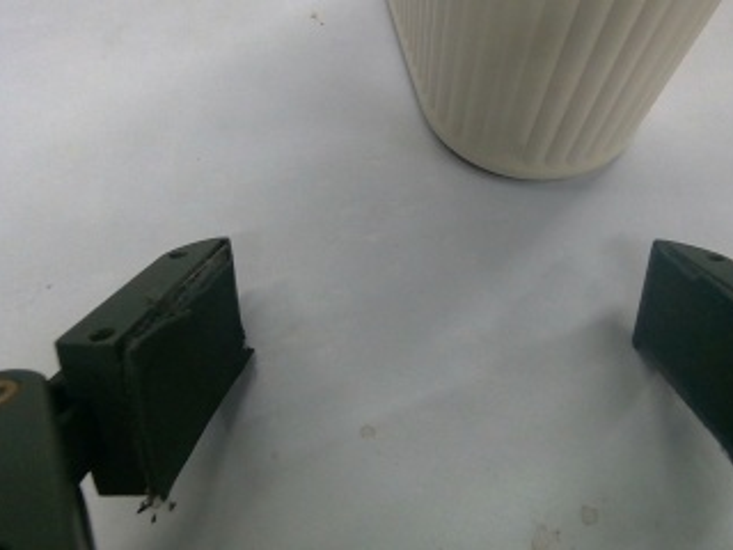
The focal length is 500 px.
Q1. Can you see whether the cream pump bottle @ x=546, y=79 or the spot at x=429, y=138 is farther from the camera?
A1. the spot at x=429, y=138

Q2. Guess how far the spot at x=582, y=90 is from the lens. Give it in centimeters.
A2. 9.2 cm

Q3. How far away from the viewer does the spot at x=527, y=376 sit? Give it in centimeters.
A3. 10.0 cm

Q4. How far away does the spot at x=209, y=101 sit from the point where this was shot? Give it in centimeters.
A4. 13.3 cm

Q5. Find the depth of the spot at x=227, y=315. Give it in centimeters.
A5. 9.0 cm

